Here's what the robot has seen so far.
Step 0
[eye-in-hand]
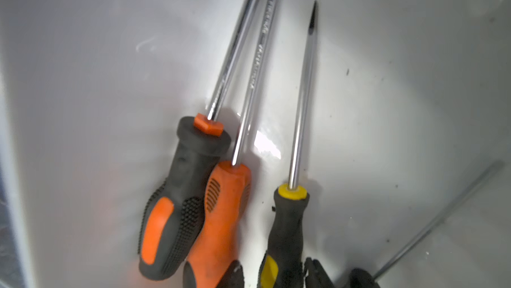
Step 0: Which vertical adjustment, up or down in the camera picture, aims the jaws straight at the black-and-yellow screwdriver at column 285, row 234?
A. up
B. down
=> A.
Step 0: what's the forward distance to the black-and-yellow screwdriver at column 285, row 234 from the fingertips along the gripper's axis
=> 1.3 cm
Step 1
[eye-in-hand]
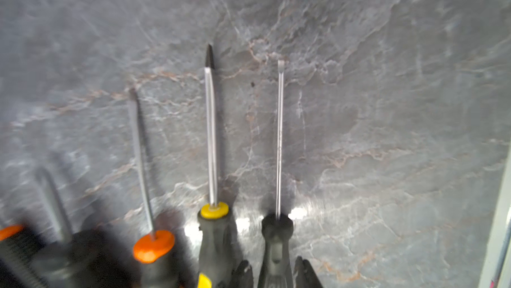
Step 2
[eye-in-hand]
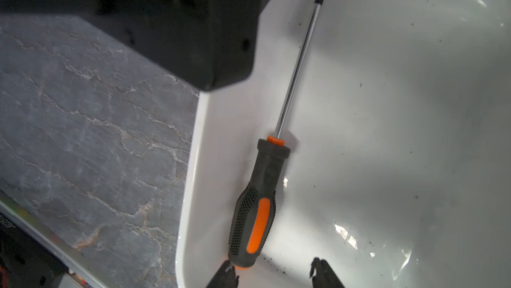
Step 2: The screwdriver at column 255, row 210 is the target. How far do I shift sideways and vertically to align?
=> left 1.3 cm, up 0.0 cm
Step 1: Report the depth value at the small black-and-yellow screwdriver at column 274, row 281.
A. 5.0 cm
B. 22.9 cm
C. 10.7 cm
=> C.
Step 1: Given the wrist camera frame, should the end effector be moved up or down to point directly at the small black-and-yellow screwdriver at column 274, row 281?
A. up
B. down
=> B.
